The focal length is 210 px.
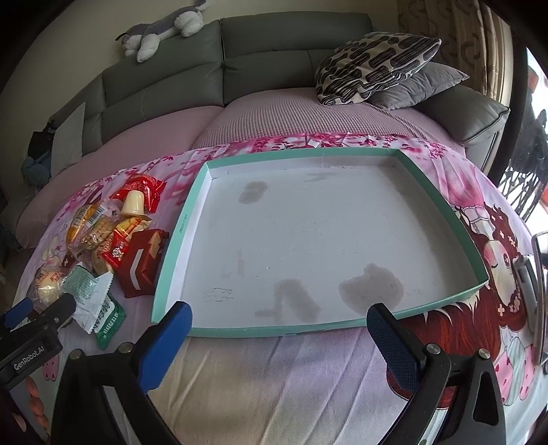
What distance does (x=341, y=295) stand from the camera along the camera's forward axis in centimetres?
16.1

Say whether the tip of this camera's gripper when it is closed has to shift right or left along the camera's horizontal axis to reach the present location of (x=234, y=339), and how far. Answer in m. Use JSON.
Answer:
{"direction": "left", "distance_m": 0.035}

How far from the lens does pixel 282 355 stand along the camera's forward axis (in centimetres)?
13.7

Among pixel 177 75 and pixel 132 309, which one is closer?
pixel 132 309

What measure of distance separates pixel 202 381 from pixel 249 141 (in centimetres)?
37.1

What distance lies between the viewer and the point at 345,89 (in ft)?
1.408

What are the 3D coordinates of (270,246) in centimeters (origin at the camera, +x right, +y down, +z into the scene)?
(-0.7, 0.5, 20.0)

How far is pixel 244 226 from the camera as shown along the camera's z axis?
0.221m

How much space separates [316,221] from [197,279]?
13.2 cm

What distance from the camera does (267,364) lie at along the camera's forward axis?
5.25 inches

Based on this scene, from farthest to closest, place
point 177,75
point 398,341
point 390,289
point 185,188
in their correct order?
1. point 177,75
2. point 185,188
3. point 390,289
4. point 398,341

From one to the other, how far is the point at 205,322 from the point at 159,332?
90 millimetres

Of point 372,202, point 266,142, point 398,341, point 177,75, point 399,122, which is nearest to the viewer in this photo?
point 398,341

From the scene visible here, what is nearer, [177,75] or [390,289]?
[390,289]

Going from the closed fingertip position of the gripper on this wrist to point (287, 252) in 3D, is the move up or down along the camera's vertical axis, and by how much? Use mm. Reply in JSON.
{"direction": "up", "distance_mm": 27}

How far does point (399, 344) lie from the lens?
6.8cm

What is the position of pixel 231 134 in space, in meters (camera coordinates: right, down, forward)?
(-0.107, -0.245, 0.426)

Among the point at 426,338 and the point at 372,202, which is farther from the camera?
the point at 372,202

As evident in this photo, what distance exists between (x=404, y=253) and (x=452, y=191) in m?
0.176

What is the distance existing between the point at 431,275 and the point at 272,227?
0.546ft

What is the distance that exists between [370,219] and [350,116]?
0.346 metres

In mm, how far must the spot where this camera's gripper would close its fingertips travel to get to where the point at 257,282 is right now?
52

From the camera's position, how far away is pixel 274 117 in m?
0.444

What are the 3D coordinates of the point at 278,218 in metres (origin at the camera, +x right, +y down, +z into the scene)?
(0.001, -0.025, 0.223)

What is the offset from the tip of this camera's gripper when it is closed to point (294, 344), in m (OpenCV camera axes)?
(0.011, 0.039, 0.012)

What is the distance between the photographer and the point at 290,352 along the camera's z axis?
138 mm

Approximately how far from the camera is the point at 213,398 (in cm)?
11.6
